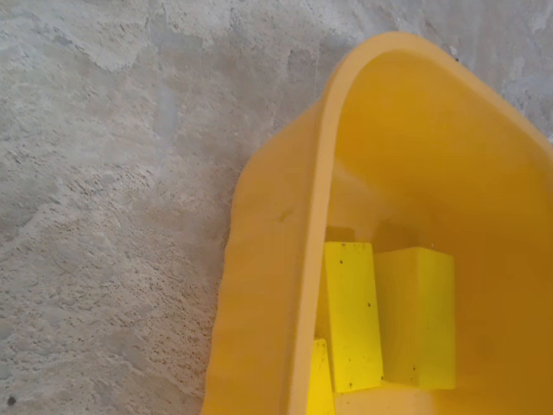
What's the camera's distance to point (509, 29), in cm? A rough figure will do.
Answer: It's about 37 cm away.
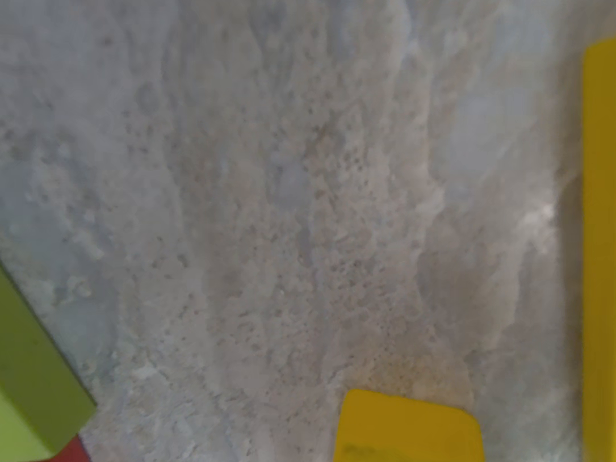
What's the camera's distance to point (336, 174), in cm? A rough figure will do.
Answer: It's about 7 cm away.
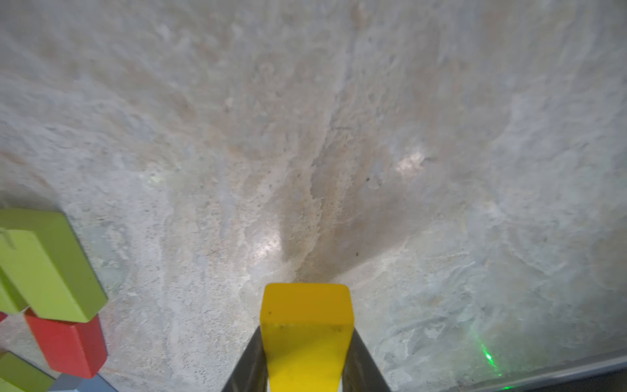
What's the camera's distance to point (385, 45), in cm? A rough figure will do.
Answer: It's about 7 cm away.
